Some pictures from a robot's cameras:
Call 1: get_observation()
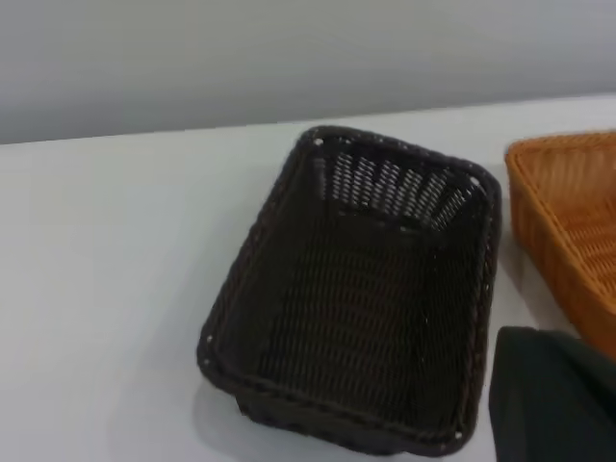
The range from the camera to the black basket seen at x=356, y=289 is 22.8 inches.
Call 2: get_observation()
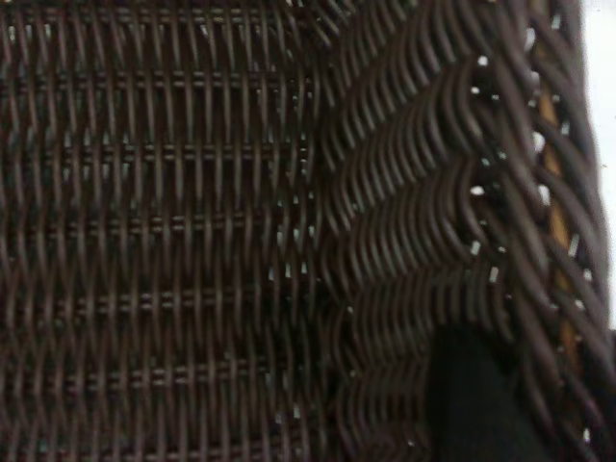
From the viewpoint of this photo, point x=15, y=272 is 7.6 inches away.
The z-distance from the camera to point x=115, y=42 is 8.2 inches.
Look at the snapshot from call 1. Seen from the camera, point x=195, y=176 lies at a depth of 26.8 inches.
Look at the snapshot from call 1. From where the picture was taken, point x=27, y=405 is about 19.0 inches away.
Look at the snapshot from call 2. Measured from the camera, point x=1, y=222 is 7.7 inches away.
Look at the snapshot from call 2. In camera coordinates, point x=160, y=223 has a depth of 7.9 inches.
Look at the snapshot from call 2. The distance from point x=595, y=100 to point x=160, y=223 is 6.3 inches.
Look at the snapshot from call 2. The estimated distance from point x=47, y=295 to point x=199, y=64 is 3.7 inches.
